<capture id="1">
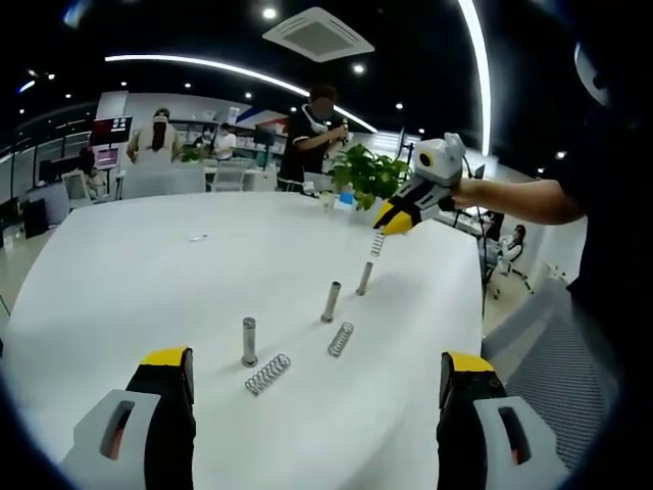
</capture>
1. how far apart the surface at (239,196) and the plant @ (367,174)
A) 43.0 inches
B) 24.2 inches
B)
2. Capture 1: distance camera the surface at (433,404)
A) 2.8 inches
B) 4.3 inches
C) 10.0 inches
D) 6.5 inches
D)
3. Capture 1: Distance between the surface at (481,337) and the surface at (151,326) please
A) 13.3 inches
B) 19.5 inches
B)
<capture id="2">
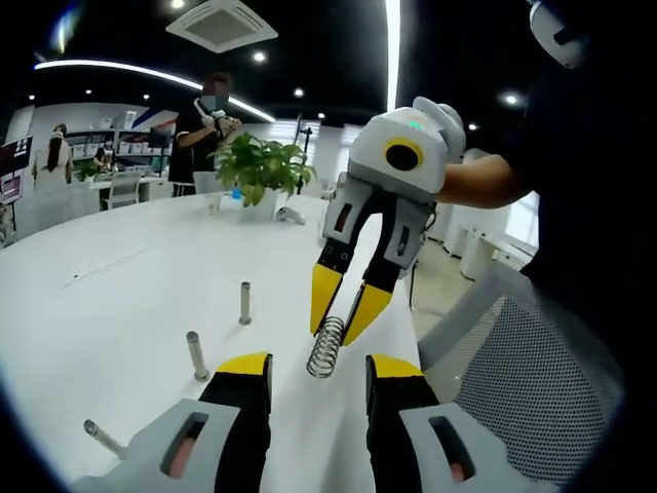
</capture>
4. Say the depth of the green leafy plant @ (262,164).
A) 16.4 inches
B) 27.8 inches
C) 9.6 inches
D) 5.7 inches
B)
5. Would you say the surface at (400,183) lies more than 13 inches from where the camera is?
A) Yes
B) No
B)
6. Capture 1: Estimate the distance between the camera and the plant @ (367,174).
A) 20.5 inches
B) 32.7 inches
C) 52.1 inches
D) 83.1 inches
B)
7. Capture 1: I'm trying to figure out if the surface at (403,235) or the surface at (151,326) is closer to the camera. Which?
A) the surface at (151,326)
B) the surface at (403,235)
A)
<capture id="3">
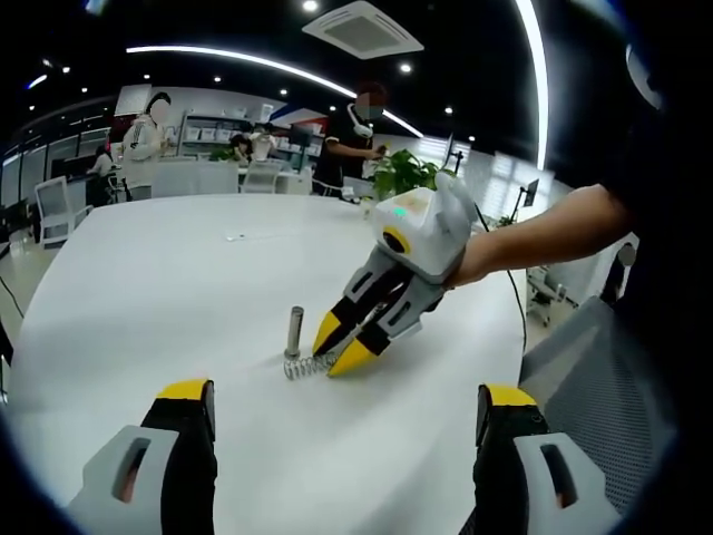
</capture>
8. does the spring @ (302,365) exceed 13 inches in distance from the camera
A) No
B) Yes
A)
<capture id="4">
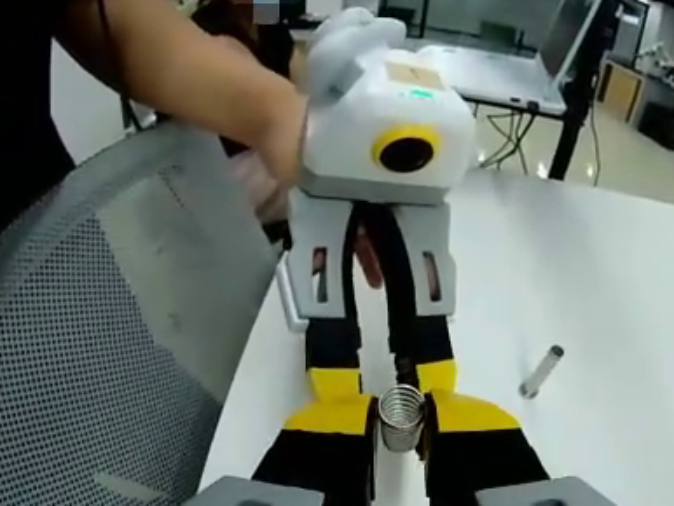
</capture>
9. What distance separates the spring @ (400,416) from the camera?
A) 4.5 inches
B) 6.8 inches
A)
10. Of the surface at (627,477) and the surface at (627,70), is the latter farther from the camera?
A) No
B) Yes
B)
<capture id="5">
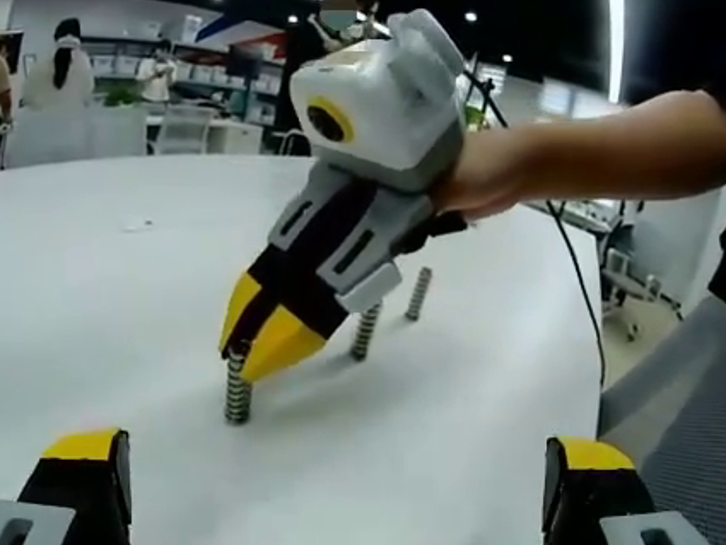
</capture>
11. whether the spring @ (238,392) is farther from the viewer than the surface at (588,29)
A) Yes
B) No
B)
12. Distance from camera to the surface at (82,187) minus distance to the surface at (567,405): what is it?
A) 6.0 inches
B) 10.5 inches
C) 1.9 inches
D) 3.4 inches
B)
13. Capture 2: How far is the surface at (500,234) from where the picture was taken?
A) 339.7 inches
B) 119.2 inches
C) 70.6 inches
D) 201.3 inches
B)
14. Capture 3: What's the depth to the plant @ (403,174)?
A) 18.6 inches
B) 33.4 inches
B)
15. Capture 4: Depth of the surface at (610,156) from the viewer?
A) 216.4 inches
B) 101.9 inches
B)
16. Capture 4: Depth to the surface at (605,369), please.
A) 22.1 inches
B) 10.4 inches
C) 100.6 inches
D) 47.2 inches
B)
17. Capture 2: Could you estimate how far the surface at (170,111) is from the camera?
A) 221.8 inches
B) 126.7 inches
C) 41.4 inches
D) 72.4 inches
B)
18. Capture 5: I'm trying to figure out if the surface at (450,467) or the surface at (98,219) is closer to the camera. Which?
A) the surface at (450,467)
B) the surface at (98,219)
A)
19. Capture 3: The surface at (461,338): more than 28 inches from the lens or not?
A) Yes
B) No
B)
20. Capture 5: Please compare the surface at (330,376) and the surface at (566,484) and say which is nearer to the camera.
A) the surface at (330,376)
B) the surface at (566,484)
B)
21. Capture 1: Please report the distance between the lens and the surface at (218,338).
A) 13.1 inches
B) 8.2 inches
B)
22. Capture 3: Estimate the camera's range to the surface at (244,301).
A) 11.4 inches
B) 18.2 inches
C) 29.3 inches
A)
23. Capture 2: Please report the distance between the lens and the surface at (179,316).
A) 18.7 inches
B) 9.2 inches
B)
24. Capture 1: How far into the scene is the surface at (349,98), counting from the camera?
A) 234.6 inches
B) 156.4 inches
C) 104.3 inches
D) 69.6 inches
B)
